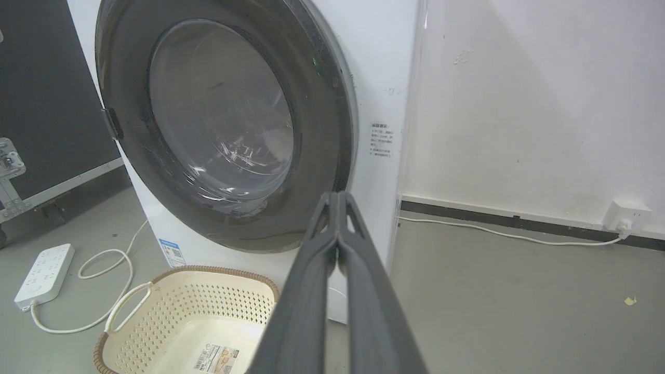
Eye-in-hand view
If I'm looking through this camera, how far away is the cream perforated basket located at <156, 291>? I'd say 54.6 centimetres.
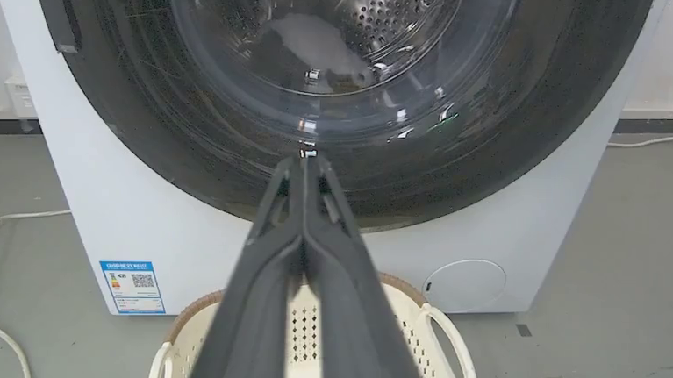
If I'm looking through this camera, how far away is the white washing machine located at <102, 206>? I'd say 48.9 centimetres.
